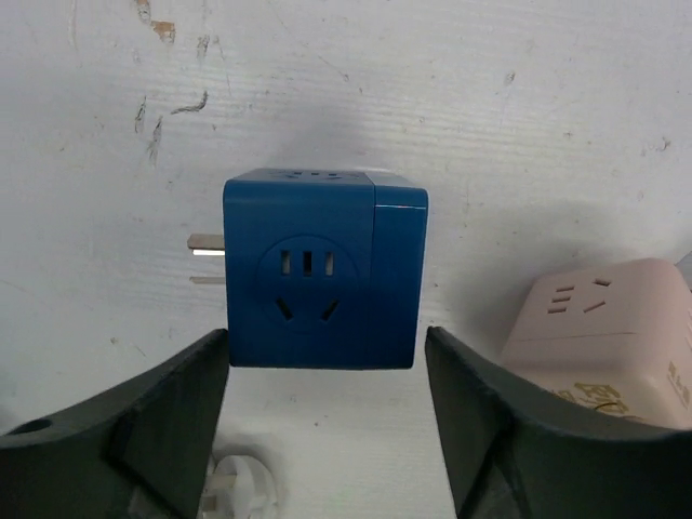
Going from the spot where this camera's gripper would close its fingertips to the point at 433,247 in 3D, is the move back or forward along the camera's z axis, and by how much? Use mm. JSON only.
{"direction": "forward", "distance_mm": 37}

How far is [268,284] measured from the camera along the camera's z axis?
0.12 m

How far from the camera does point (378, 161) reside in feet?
0.57

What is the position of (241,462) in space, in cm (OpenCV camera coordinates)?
(-5.2, 9.3, 19.5)

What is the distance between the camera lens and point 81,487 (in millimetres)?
64

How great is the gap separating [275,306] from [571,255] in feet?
0.46

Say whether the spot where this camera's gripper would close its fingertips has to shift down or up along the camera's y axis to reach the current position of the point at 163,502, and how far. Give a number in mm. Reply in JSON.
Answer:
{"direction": "down", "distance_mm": 28}

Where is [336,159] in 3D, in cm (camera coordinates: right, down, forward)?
(-0.7, -4.2, 17.3)

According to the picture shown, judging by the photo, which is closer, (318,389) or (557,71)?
(557,71)

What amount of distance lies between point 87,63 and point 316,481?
0.704 ft

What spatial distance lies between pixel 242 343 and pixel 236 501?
10.0cm

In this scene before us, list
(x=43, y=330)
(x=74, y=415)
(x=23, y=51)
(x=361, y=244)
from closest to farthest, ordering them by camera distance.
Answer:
(x=74, y=415), (x=361, y=244), (x=23, y=51), (x=43, y=330)

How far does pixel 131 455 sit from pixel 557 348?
13.2 cm

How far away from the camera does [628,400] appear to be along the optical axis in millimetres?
129

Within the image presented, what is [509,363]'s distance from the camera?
15.6 cm

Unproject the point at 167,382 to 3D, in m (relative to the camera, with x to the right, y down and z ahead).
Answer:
(-0.042, 0.027, 0.096)

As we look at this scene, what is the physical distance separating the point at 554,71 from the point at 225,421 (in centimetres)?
21.3

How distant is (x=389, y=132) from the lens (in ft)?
0.56

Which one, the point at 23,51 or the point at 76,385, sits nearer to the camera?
the point at 23,51

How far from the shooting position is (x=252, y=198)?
11.7 centimetres

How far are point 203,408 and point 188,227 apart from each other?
0.282ft

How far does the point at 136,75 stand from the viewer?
0.16 m

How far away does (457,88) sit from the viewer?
0.17 metres

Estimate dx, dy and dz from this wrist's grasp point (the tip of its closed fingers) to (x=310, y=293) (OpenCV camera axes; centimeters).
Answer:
(-0.4, -1.5, -2.3)

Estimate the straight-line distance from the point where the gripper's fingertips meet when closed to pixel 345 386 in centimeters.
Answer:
6.5

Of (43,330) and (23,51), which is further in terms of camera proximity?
(43,330)

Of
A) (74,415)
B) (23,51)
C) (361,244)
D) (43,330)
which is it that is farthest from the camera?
(43,330)
